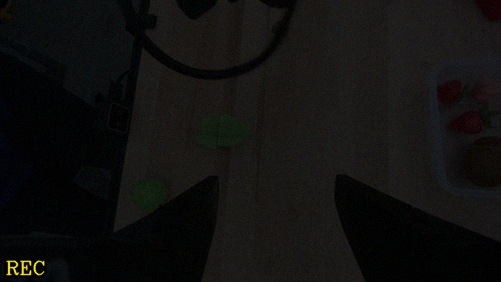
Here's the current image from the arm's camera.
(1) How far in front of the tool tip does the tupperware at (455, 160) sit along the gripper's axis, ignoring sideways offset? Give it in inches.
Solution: 8.7
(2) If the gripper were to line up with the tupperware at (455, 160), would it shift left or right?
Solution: right
